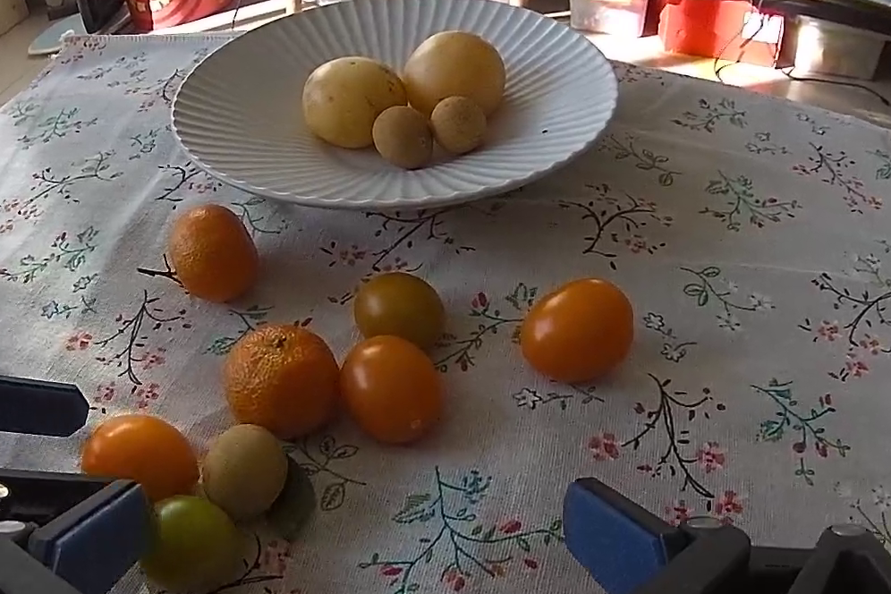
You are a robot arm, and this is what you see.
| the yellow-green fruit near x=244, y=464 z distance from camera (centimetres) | 18.7 |
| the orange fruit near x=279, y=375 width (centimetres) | 3.5 |
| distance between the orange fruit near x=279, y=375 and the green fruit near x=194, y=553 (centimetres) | 5.9 |
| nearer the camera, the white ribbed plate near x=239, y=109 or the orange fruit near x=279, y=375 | orange fruit |
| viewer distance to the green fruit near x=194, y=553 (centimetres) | 16.9 |
